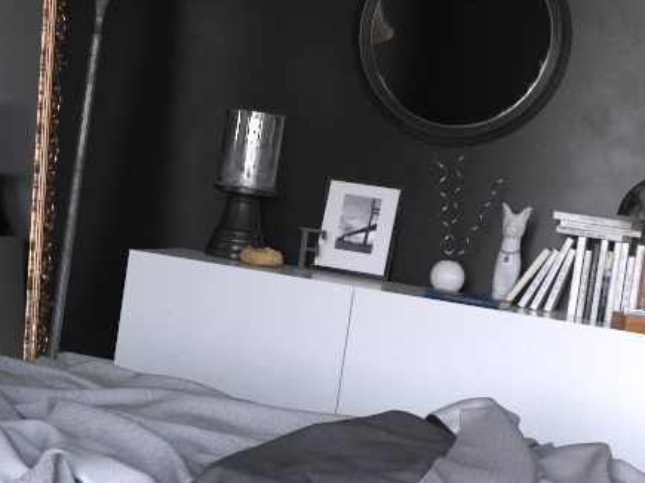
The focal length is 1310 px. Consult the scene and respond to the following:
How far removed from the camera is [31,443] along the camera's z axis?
8.15 feet

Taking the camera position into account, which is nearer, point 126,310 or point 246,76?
point 126,310

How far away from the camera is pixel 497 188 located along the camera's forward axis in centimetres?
545

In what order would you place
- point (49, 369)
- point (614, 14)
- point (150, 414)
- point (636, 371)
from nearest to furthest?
point (150, 414)
point (49, 369)
point (636, 371)
point (614, 14)

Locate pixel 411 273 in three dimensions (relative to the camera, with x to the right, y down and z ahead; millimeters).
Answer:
(377, 134, 5556)

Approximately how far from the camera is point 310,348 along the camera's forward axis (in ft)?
16.4

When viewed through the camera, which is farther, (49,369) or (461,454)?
(49,369)

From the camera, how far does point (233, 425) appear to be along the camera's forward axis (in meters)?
3.00

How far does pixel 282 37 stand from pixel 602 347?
6.57 ft

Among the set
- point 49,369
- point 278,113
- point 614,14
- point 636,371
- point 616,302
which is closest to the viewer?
point 49,369

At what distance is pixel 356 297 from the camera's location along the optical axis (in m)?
4.94

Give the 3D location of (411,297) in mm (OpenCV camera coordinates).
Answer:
(331, 206, 4886)

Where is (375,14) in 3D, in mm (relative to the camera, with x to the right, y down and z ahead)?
(227, -967, 5560)

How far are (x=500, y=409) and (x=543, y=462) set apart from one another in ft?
0.53

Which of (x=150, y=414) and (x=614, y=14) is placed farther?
(x=614, y=14)

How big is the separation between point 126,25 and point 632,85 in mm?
2249

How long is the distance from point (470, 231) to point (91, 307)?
1833mm

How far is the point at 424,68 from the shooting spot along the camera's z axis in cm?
550

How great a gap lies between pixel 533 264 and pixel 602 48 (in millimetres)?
980

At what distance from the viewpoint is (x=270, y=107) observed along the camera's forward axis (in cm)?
572

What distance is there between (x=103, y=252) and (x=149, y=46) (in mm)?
949

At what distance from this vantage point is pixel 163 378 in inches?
132

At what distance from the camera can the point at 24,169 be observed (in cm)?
515
